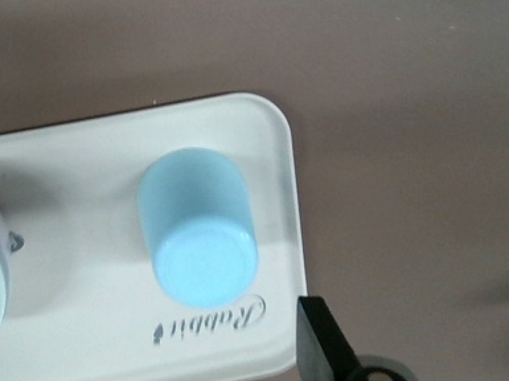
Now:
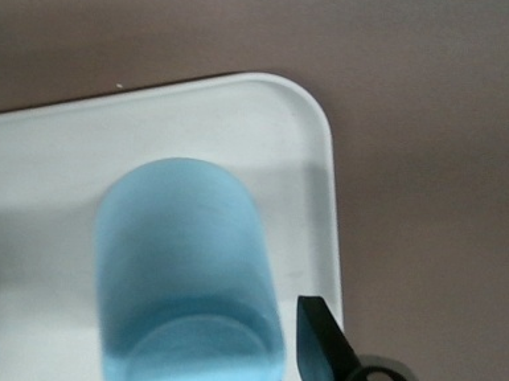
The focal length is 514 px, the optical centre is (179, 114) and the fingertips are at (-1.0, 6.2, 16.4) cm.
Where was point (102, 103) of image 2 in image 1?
[142, 114]
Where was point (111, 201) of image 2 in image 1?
[150, 176]
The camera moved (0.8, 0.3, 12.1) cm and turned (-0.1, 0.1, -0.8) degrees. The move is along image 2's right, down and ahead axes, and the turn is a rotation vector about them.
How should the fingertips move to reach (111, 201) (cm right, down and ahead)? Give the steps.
Same point in image 1: (150, 176)
Lens distortion: small
Corrected for the turn = (150, 176) rotated by (0.1, -0.1, 0.8) degrees = (148, 175)
Parallax in x = 148 - 111 = 37 px
Pixels from centre = 148 - 179 = -31 px
Depth = (focal length · move right - pixels from centre · move ahead) / parallax = (514 · 0.8 - (-31) · 12.1) / 37 = (411.2 - (-375.1)) / 37 = 786.3 / 37 = 21.3 cm
Right of the camera = (x - centre x) · depth / focal length = (111 - 179) · 21.3 / 514 = -2.8 cm
Down from the camera = (y - centre y) · depth / focal length = (201 - 114) · 21.3 / 514 = 3.6 cm
Offset = (right, down, depth) - fingertips = (-2.8, 3.6, 21.3) - (-1.0, 6.2, 16.4) = (-1.8, -2.6, 4.9) cm
Between the fingers? no
